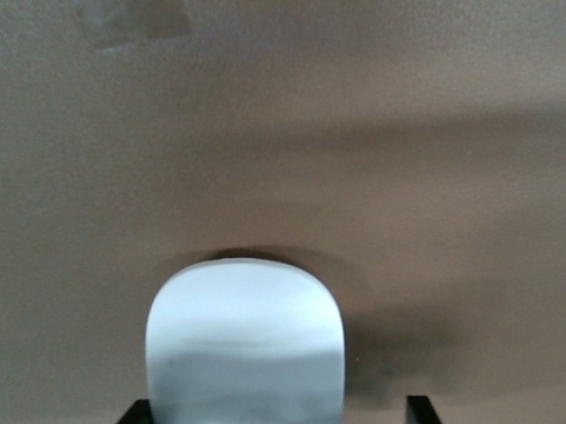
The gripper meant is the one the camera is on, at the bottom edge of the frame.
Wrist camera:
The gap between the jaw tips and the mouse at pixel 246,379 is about 0.04 meters.
